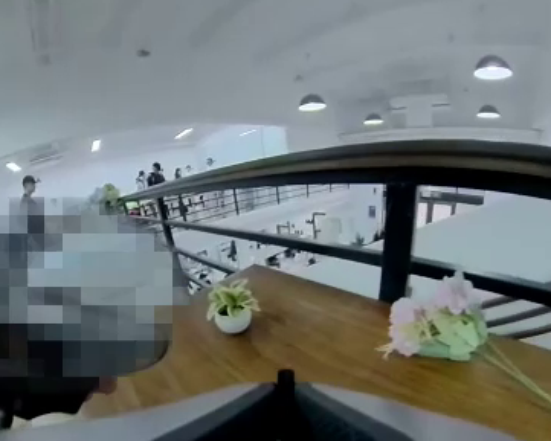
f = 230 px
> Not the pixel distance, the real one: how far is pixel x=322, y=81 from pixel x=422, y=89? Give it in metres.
I'd say 1.922 metres.
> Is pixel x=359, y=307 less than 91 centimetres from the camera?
yes
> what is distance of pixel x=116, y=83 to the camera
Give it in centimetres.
Its depth is about 288.7 centimetres.
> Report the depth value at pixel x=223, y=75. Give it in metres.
It's roughly 3.833 metres from the lens.
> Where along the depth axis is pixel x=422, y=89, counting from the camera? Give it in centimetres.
383.6 centimetres.
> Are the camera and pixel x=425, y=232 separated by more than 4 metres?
no
